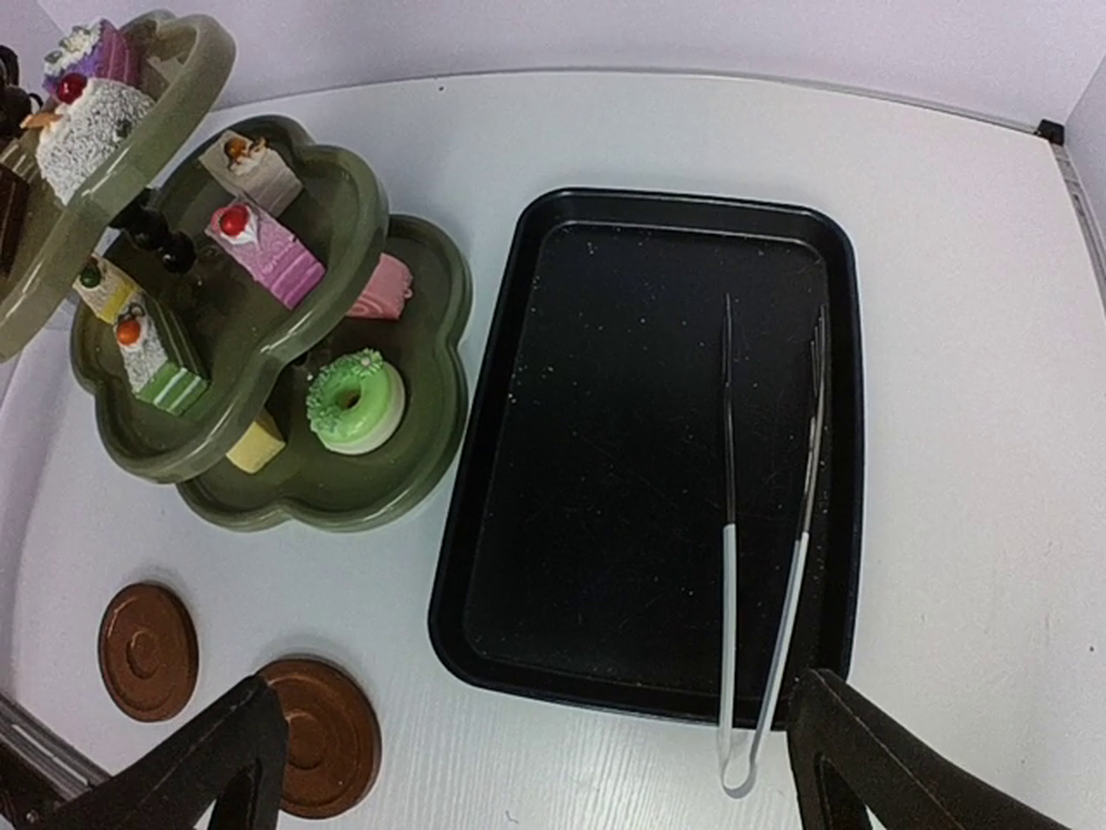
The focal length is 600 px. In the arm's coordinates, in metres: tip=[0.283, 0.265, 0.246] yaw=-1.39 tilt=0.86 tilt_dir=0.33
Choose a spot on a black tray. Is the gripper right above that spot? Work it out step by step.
Black tray: at (578, 588)
Going straight down, the gripper lands at: (615, 667)
Offset right in the image ≈ -0.021 m
Offset up in the image ≈ 0.048 m
Image right, in the arm's axes = (cos(yaw), sin(yaw)) = (cos(-1.39), sin(-1.39)) = (0.180, -0.984)
Image up, in the arm's axes = (-sin(yaw), cos(yaw)) = (0.984, 0.180)
Move = offset right × image right + offset up × image up = -0.021 × (0.180, -0.984) + 0.048 × (0.984, 0.180) = (0.043, 0.029) m
New position = tip + move = (0.283, 0.265) + (0.043, 0.029) = (0.326, 0.294) m
Length of the move = √(0.043² + 0.029²) = 0.052 m
Lined up (within 0.02 m)? 0.052 ≥ 0.02, so no
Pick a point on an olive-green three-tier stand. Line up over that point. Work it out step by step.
Olive-green three-tier stand: at (263, 350)
Going straight down, the gripper lands at: (615, 667)
Offset right in the image ≈ -0.147 m
Offset up in the image ≈ 0.143 m
Image right, in the arm's axes = (cos(yaw), sin(yaw)) = (cos(-1.39), sin(-1.39)) = (0.180, -0.984)
Image up, in the arm's axes = (-sin(yaw), cos(yaw)) = (0.984, 0.180)
Move = offset right × image right + offset up × image up = -0.147 × (0.180, -0.984) + 0.143 × (0.984, 0.180) = (0.114, 0.170) m
New position = tip + move = (0.283, 0.265) + (0.114, 0.170) = (0.397, 0.435) m
Length of the move = √(0.114² + 0.170²) = 0.205 m
Lined up already (within 0.02 m)? 0.205 ≥ 0.02, so no
